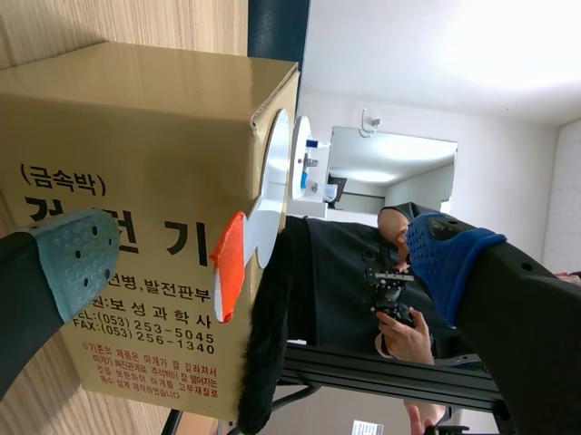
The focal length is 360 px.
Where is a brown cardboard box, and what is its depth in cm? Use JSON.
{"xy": [150, 135], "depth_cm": 11.1}
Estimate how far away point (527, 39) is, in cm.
166.0
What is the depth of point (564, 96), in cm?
213.9
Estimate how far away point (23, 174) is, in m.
0.128
